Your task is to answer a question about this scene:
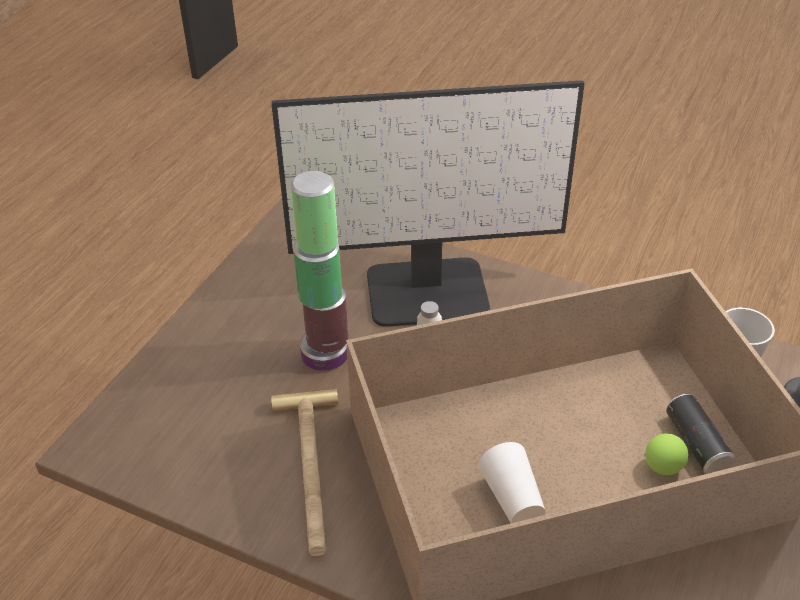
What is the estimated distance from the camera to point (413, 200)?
174.1 cm

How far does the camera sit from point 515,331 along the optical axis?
1.653 meters

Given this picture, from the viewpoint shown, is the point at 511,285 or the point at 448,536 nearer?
the point at 448,536

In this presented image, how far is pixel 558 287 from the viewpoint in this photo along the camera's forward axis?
6.250ft

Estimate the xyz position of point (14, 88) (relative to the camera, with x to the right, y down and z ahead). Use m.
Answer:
(-1.526, -0.837, 3.954)

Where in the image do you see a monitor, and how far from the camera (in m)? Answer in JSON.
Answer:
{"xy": [434, 179], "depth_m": 1.715}

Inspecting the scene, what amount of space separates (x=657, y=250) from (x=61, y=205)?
1985mm

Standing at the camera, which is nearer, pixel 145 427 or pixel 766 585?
pixel 766 585

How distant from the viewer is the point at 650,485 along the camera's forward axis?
155.9 cm

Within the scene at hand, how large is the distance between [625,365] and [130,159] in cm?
236.8

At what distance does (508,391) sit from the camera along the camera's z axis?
1.707m

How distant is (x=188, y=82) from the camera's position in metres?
3.974

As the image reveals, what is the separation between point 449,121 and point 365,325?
0.418 meters

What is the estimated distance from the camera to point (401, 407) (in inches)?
66.27

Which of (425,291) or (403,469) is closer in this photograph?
(403,469)

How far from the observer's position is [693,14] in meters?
4.351

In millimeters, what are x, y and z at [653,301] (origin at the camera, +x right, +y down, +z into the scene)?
(432, 3, 1701)

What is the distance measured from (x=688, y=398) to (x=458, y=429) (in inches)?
14.82
